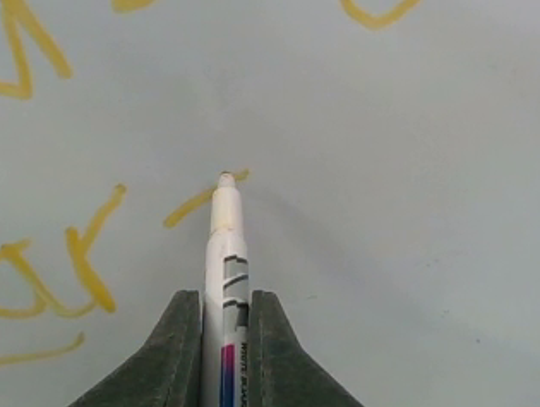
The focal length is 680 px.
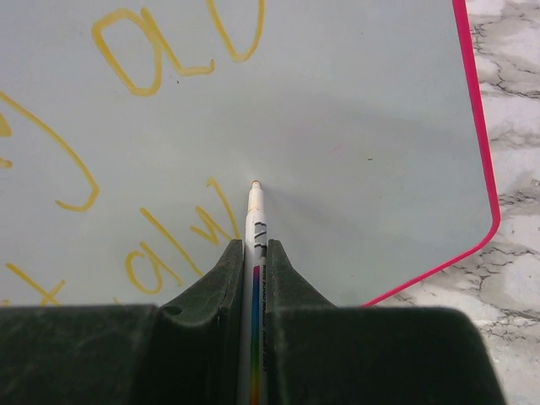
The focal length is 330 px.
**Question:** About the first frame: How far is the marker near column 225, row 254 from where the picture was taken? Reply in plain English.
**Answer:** As far as I can tell, the marker near column 225, row 254 is 151 millimetres from the camera.

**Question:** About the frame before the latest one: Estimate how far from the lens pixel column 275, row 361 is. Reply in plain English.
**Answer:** The camera sees pixel column 275, row 361 at a depth of 103 millimetres.

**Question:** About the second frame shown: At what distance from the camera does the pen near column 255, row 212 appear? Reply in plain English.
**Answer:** From where the picture was taken, the pen near column 255, row 212 is about 160 millimetres away.

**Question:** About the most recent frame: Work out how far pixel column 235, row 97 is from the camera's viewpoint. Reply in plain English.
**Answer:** Relative to the camera, pixel column 235, row 97 sits at a depth of 162 millimetres.

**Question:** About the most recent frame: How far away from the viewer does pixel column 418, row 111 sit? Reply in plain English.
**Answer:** Along the camera's viewing axis, pixel column 418, row 111 is 184 millimetres out.

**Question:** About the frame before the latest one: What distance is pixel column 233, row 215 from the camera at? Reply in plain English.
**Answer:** The camera sees pixel column 233, row 215 at a depth of 165 millimetres.

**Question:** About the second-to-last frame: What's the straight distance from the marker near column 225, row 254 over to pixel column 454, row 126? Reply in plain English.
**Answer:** A straight line from the marker near column 225, row 254 to pixel column 454, row 126 would be 87 millimetres long.

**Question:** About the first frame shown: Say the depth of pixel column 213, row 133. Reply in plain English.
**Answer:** The depth of pixel column 213, row 133 is 189 millimetres.

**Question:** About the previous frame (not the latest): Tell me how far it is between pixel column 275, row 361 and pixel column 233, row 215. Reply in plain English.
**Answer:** From pixel column 275, row 361 to pixel column 233, row 215 it is 66 millimetres.

